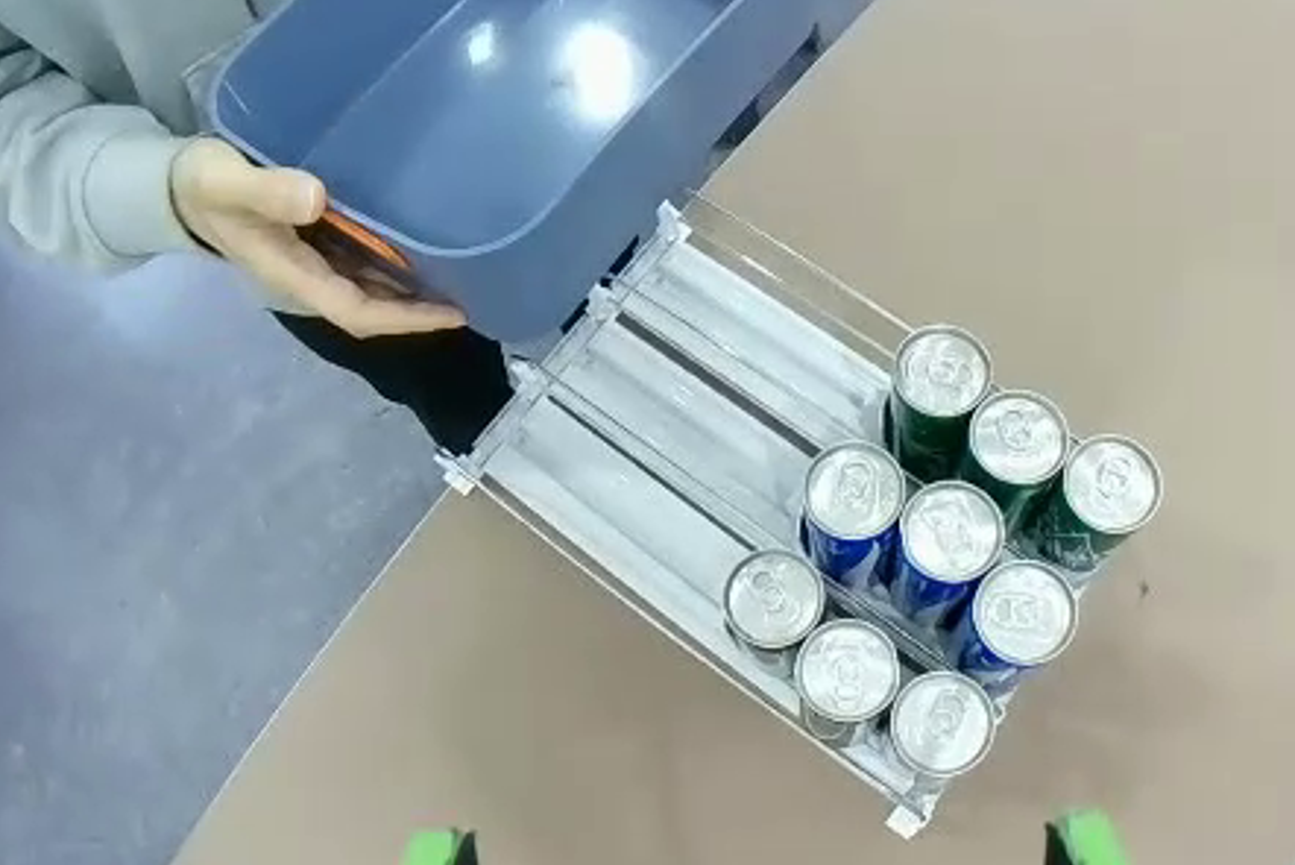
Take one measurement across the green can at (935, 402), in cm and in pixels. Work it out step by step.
Physical span ≈ 4.4 cm
Edges: (891, 385), (970, 416)
Span in pixels = √((970 − 891)² + (416 − 385)²) = 85 px
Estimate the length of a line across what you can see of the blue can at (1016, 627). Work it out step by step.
Physical span ≈ 4.7 cm
Edges: (977, 598), (1054, 656)
Span in pixels = √((1054 − 977)² + (656 − 598)²) = 96 px
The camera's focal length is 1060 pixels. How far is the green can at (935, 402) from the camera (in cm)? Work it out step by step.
Distance from the camera = focal length × physical span ÷ span in pixels = 1060 × 4.4 ÷ 85 = 54.9 cm
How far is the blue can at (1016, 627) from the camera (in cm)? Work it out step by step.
Distance from the camera = focal length × physical span ÷ span in pixels = 1060 × 4.7 ÷ 96 = 51.9 cm
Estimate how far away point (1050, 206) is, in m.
0.72
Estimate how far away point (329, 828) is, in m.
0.63
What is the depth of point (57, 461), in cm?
171.8
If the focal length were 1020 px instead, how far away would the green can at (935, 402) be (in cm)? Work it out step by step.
Distance from the camera = focal length × physical span ÷ span in pixels = 1020 × 4.4 ÷ 85 = 52.8 cm
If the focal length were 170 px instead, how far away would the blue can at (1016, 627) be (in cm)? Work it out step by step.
Distance from the camera = focal length × physical span ÷ span in pixels = 170 × 4.7 ÷ 96 = 8.3 cm
